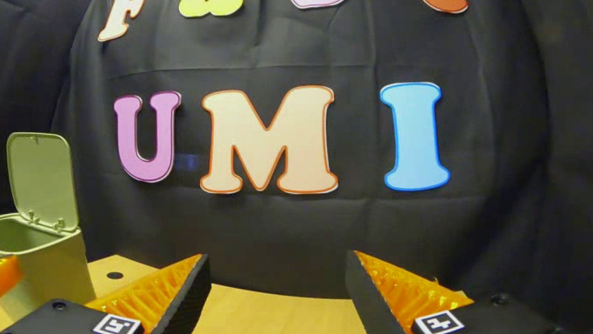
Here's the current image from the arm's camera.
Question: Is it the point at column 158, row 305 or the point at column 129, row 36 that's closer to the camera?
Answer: The point at column 158, row 305.

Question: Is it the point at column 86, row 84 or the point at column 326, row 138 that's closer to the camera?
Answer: The point at column 326, row 138.

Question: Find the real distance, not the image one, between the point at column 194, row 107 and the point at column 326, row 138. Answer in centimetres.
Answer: 38.4 cm.

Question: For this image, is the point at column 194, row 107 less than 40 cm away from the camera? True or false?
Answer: False.

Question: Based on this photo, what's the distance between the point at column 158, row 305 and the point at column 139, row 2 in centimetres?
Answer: 120.1 cm.

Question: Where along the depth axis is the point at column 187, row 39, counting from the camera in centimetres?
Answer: 77.5 cm.

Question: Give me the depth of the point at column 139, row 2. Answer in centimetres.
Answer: 81.3 cm.

